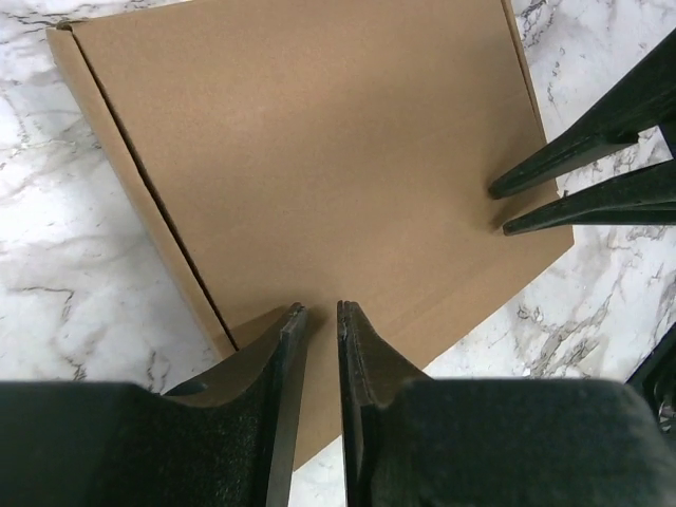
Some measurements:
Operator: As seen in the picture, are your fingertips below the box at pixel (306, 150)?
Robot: Yes
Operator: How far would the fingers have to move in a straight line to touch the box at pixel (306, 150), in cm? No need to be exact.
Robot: Approx. 6 centimetres
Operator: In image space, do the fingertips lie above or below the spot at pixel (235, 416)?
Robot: Above
